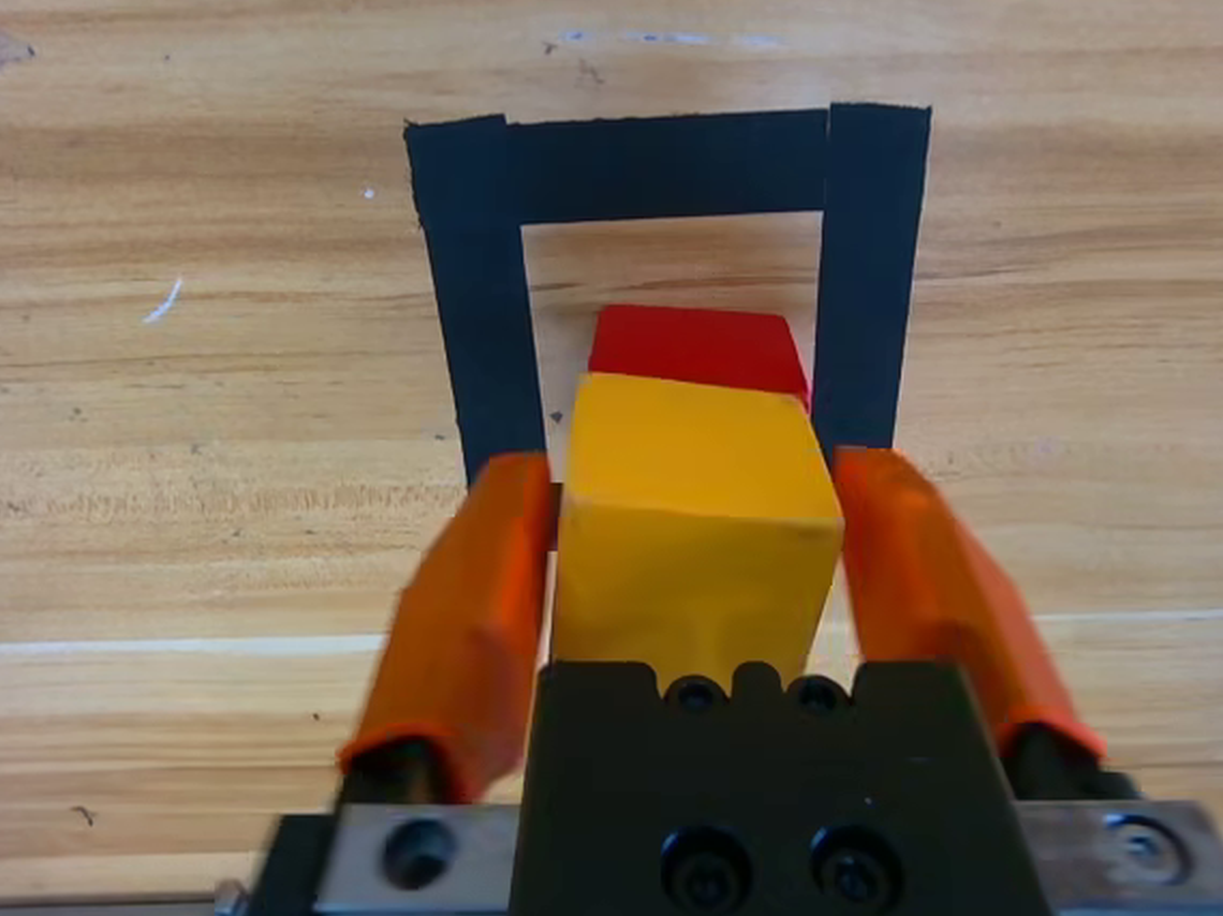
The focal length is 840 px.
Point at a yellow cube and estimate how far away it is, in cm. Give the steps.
Pixel: (700, 515)
Edges: (562, 522), (838, 556)
Size in pixels = sqrt((838 - 562)^2 + (556 - 522)^2) = 278 px
True size ≈ 3.8 cm
Depth = focal length * true size / size in pixels = 840 * 3.8 / 278 = 11.5 cm
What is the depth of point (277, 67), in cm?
15.8
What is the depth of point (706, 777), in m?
0.07
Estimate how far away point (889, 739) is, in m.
0.07
